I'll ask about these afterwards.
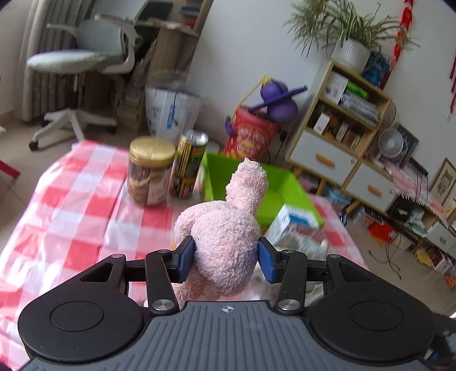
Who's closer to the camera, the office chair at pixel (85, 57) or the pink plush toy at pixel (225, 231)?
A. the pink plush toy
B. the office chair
A. the pink plush toy

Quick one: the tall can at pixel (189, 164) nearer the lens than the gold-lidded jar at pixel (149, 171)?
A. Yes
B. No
B. No

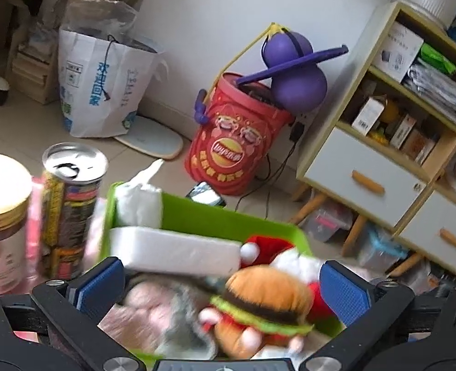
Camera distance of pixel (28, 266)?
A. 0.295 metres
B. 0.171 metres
A. 0.295 metres

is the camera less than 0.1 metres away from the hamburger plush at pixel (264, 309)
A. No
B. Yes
A. No

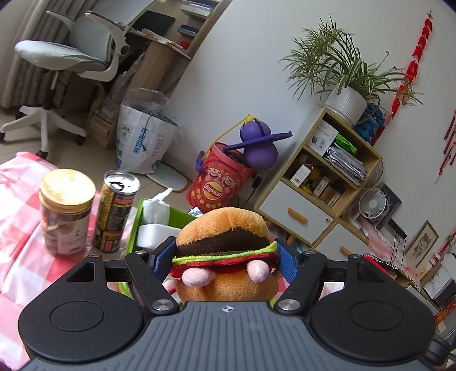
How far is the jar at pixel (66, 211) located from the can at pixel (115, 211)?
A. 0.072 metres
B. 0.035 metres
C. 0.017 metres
A. 0.072 metres

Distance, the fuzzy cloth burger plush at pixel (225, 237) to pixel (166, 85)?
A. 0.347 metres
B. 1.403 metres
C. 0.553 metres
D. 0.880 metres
B. 1.403 metres

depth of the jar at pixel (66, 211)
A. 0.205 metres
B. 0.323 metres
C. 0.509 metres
A. 0.205 metres

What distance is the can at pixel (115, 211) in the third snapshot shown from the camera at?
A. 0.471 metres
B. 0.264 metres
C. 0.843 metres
B. 0.264 metres

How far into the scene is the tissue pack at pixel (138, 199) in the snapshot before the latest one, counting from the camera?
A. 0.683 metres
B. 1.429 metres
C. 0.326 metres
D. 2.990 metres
C. 0.326 metres

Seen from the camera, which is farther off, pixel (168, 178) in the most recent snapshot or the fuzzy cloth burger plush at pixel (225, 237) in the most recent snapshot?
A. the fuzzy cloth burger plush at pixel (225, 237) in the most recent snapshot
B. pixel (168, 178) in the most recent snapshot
B. pixel (168, 178) in the most recent snapshot

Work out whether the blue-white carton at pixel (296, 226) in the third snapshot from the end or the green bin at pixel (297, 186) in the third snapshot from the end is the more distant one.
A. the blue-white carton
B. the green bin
B. the green bin

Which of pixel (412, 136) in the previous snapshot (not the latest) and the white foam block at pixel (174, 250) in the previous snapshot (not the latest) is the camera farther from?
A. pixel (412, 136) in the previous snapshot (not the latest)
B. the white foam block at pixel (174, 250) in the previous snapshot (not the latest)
A. pixel (412, 136) in the previous snapshot (not the latest)

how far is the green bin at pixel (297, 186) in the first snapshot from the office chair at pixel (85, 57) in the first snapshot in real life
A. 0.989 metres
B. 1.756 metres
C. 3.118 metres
A. 0.989 metres

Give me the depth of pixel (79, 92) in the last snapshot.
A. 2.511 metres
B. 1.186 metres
B. 1.186 metres

